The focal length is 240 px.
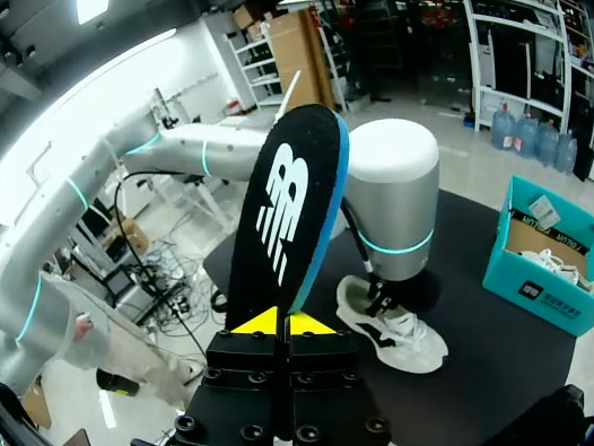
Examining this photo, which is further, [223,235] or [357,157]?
[223,235]

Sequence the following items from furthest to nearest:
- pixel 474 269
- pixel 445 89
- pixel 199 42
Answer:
pixel 199 42
pixel 445 89
pixel 474 269

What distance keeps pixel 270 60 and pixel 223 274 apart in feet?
14.168

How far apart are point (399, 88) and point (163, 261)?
4561mm

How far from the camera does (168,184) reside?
2.910 m

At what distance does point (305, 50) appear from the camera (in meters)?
2.714

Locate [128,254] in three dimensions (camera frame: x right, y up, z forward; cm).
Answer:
(-169.0, -31.9, 195.8)

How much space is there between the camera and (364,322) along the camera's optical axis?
18.01 inches

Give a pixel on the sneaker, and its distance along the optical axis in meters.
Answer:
(390, 324), 0.422 meters

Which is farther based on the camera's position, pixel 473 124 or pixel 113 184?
pixel 113 184

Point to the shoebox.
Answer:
[533, 283]

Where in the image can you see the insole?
(289, 211)

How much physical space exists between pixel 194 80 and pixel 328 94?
2714 millimetres

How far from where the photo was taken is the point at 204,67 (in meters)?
3.847

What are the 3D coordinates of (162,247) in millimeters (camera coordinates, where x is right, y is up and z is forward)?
(-1405, -260, 2209)

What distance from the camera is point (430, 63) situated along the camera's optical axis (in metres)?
2.788

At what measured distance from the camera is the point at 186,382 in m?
1.177

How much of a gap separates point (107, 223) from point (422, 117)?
17.315 feet

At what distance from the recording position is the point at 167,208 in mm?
3058

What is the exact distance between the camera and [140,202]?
10.697ft
